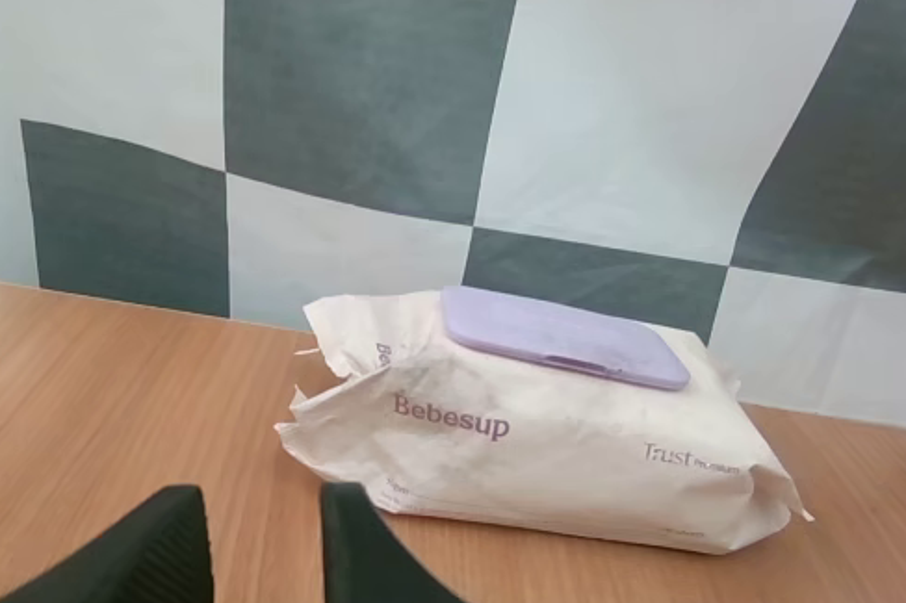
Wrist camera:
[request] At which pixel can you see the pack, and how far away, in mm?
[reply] (546,436), 294 mm
